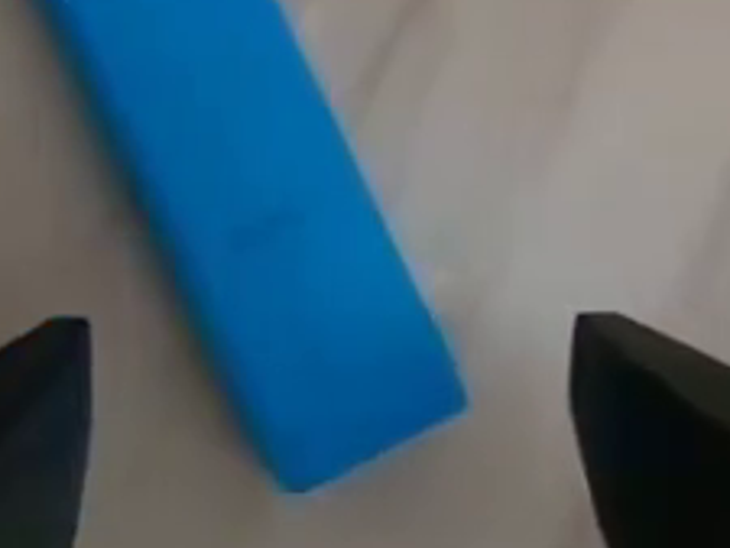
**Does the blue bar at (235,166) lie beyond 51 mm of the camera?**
yes

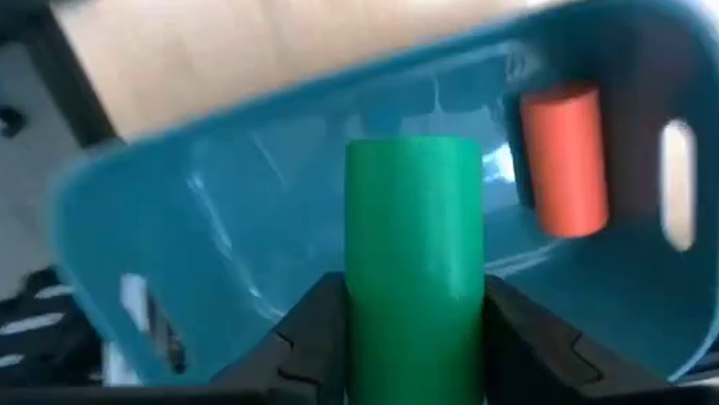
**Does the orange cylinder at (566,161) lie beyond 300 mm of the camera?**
no

